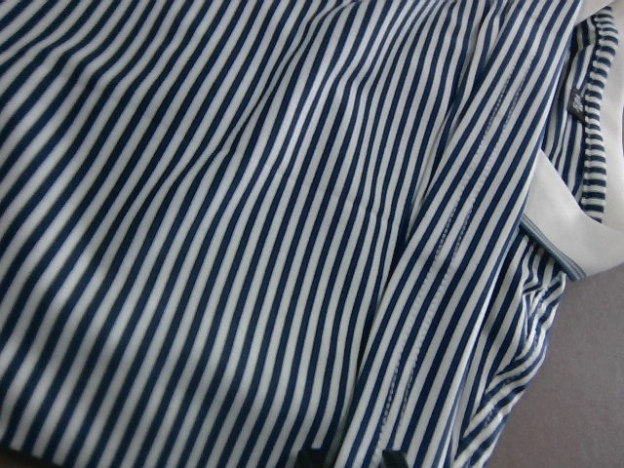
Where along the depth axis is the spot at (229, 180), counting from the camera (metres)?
0.166 metres.
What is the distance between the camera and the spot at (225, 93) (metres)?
0.178 metres.
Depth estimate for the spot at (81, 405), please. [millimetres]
144 millimetres.
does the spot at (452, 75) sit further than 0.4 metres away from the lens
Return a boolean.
False
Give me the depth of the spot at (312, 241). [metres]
0.174 metres.
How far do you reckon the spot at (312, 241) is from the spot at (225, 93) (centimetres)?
6.8 centimetres.
